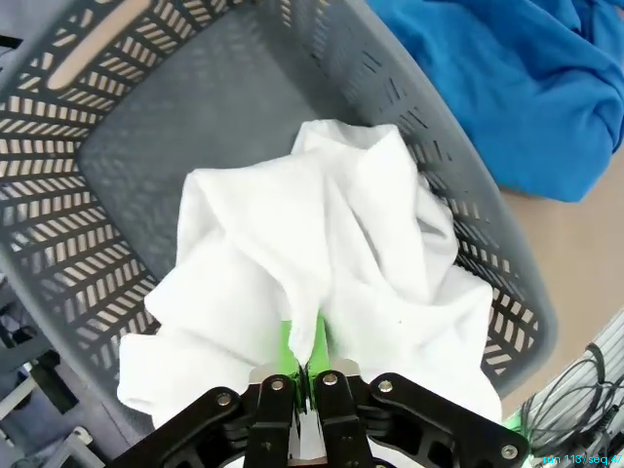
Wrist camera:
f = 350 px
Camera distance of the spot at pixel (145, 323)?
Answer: 22.2 centimeters
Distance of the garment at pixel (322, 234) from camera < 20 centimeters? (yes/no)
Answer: yes
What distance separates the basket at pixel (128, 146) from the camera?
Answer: 24.8 centimeters
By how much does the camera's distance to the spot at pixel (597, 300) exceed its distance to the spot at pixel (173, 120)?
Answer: 3.7 centimeters
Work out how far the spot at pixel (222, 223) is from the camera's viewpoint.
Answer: 14.6 centimeters
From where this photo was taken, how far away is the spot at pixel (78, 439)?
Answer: 129.8 centimeters
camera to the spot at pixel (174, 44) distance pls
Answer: 22.3 centimeters
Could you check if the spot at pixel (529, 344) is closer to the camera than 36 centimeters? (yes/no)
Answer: yes
